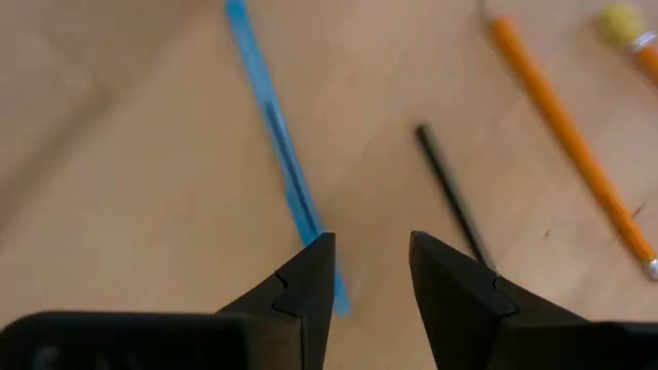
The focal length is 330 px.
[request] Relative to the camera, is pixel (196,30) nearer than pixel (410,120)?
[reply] Yes.
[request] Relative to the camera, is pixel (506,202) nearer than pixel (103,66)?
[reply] No.
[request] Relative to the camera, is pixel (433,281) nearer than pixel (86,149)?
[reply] Yes.
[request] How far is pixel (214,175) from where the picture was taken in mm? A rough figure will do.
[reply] Roughly 150 millimetres.
